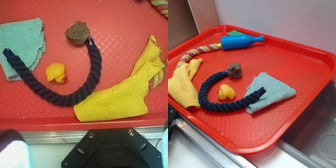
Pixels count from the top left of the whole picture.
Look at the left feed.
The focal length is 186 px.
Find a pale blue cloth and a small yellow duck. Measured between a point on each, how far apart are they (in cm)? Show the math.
Pale blue cloth: pixel (20, 40), depth ≈ 29.5 cm
Small yellow duck: pixel (55, 74), depth ≈ 28.7 cm
Gap across the image ≈ 8.1 cm
Depth gap = 29.5 − 28.7 = 0.8 cm
Total distance = √(gap across the image² + depth gap²) = √(8.1² + 0.8²) = 8.1 cm
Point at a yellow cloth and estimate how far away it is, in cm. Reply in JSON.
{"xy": [121, 93], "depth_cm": 27.6}
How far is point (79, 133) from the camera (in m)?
0.293
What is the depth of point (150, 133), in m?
0.292
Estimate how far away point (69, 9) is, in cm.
30.8
